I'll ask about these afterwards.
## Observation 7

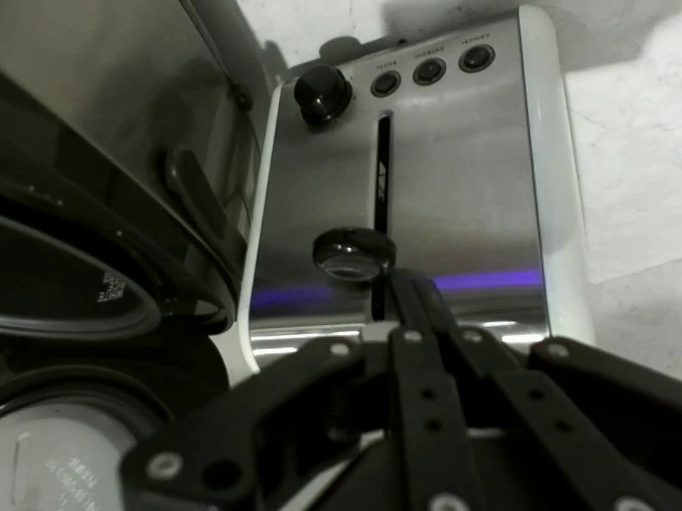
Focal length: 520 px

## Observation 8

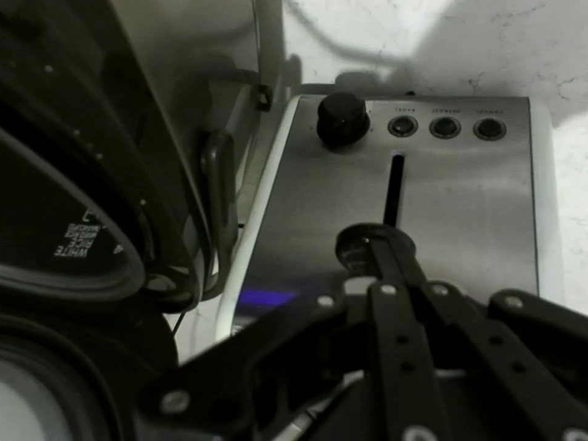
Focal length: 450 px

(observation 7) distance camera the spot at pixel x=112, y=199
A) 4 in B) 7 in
B)
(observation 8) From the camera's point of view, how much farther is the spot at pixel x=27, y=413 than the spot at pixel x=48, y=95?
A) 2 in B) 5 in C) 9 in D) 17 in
B)
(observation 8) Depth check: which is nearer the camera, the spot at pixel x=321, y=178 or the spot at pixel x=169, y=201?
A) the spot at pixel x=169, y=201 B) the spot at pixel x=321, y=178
A)
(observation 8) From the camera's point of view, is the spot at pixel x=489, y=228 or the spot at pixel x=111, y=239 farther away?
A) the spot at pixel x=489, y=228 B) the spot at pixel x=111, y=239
B)
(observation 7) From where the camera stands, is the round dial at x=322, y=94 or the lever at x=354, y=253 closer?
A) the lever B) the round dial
A)
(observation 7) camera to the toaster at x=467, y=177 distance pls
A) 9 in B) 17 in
A)
